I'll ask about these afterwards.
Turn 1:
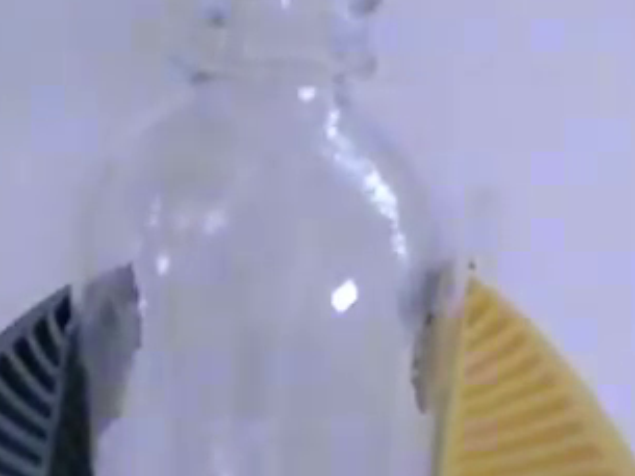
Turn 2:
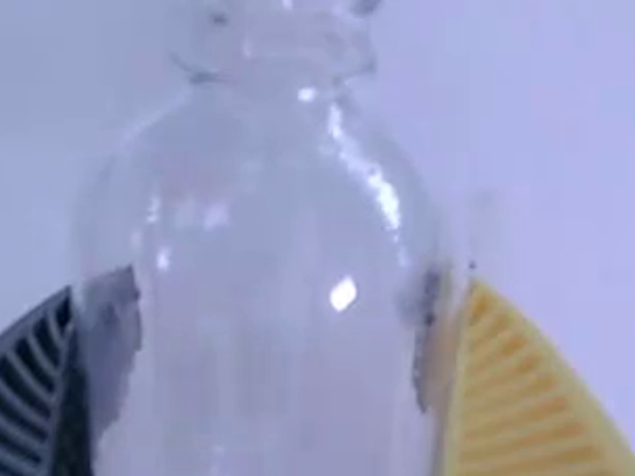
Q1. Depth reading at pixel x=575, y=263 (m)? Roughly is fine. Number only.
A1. 0.24

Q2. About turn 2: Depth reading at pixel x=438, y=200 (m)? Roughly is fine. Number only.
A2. 0.24

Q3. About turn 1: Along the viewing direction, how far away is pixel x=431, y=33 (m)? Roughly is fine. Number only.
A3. 0.24

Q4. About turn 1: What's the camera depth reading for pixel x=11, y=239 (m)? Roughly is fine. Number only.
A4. 0.25

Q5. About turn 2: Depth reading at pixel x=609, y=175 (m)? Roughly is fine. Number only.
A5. 0.24

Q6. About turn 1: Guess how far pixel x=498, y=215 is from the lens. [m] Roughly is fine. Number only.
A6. 0.24

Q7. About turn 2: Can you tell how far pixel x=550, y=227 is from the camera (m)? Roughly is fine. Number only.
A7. 0.24

